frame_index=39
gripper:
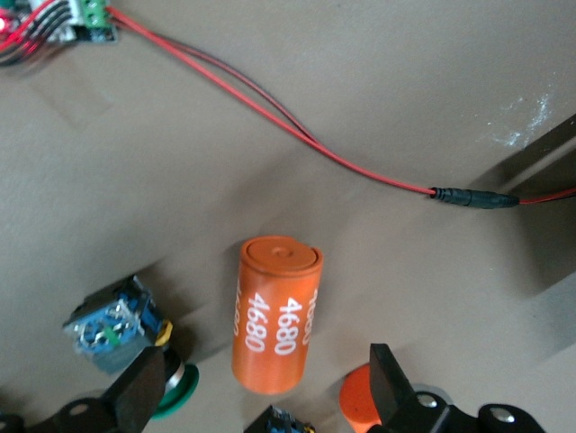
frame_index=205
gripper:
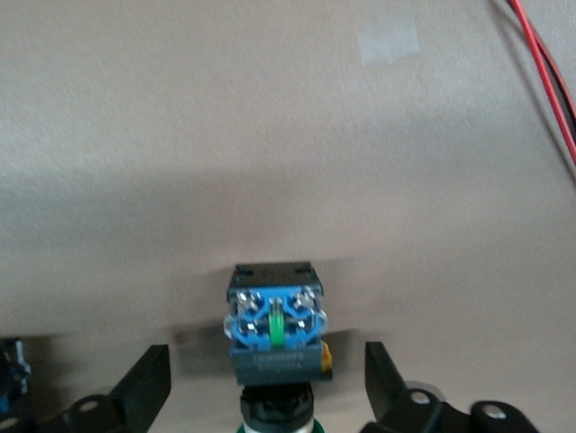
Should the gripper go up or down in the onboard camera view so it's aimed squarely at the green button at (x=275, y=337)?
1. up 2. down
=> 1
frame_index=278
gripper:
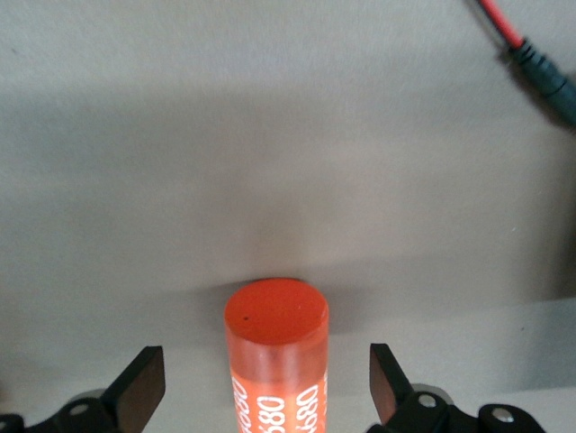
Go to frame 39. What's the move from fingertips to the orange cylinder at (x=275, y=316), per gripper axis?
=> right by 0.3 centimeters; up by 1.3 centimeters; forward by 1.3 centimeters
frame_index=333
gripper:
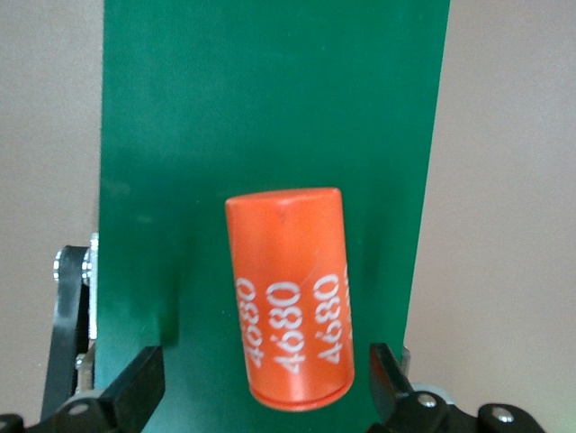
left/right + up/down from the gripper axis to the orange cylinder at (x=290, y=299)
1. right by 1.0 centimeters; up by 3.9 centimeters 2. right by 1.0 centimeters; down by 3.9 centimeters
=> 1
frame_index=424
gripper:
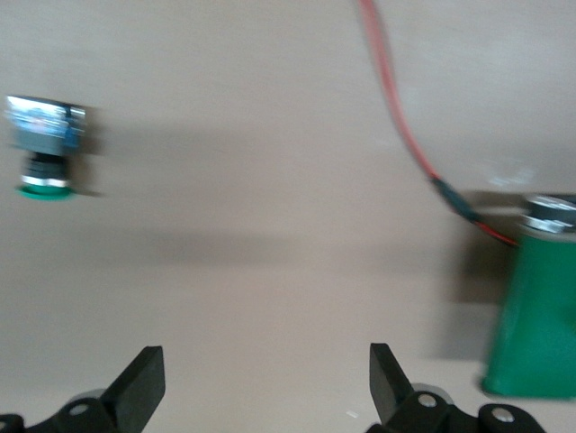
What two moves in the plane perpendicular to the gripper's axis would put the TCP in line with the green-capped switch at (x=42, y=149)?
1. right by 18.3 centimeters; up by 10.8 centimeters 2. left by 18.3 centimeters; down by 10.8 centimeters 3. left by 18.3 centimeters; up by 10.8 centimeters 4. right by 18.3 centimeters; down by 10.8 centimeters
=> 3
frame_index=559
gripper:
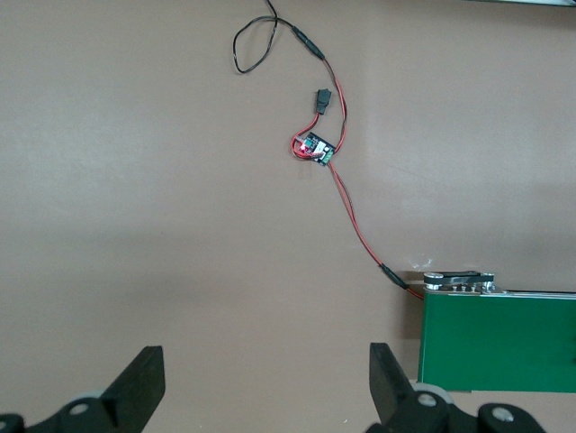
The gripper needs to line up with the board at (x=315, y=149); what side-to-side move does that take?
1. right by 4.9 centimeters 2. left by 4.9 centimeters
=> 1
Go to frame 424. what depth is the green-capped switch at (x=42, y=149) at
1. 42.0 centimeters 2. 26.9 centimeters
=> 2
